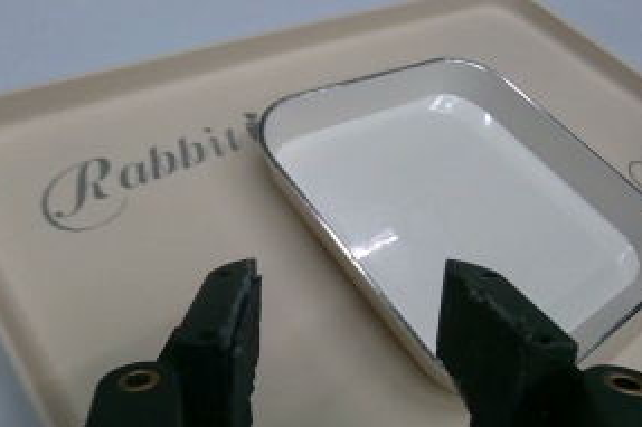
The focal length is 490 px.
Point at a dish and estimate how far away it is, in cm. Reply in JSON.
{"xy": [461, 188], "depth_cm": 23.0}
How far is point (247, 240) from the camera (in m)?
0.19
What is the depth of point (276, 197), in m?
0.20
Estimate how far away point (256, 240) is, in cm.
18.9
